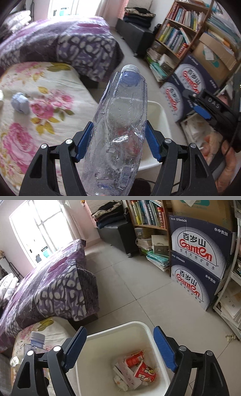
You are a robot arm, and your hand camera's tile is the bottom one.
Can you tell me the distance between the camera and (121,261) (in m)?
1.086

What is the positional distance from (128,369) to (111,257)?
1227mm

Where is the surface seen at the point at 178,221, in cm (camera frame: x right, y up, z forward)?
(29.4, 39.2, 35.1)

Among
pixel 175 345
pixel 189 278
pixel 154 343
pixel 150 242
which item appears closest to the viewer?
pixel 175 345

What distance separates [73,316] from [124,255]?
0.994 metres

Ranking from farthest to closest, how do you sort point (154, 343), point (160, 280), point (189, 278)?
point (160, 280)
point (189, 278)
point (154, 343)

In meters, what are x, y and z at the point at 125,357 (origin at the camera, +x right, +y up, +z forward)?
(0.021, -0.266, 0.407)

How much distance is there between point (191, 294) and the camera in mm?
543

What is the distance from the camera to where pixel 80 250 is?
29.46 inches

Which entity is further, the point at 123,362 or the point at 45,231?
the point at 45,231

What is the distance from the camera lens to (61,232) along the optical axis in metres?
1.699

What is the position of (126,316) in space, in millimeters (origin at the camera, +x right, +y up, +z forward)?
(33, -112, 610)

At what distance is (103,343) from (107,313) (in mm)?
374

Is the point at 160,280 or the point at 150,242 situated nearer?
the point at 160,280

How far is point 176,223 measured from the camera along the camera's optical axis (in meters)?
0.372

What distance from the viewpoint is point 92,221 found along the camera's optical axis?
1734 mm

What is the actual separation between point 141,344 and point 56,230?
260.8 cm

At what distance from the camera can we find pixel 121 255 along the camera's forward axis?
1.205 m

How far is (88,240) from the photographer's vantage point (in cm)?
199.3

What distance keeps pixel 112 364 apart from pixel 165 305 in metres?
0.435

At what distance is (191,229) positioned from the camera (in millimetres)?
315

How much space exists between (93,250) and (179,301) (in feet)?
5.558
